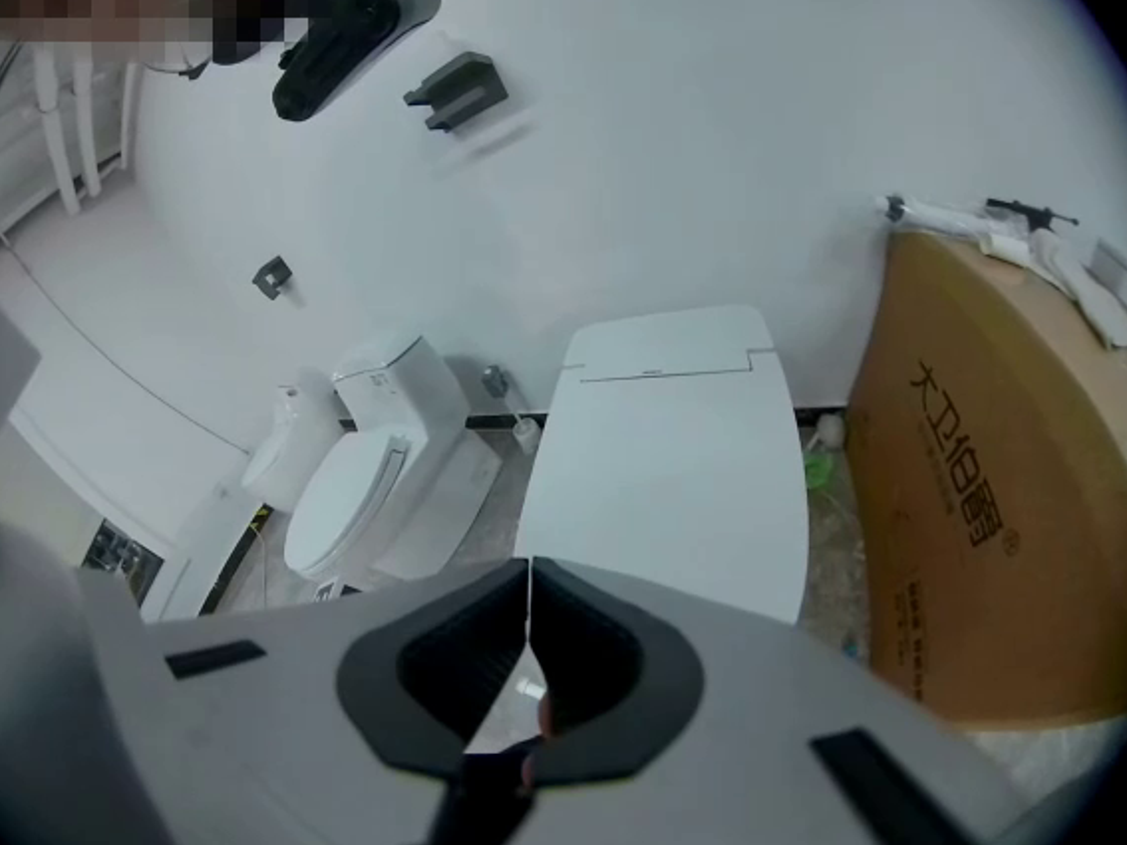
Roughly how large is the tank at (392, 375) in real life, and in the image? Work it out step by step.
Real size ≈ 29.0 cm
Edge pixels: (374, 339), (419, 428)
Size in the image = √((419 - 374)² + (428 - 339)²) = 100 px
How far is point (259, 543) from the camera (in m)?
1.651
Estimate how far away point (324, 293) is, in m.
1.055
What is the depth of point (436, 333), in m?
1.018
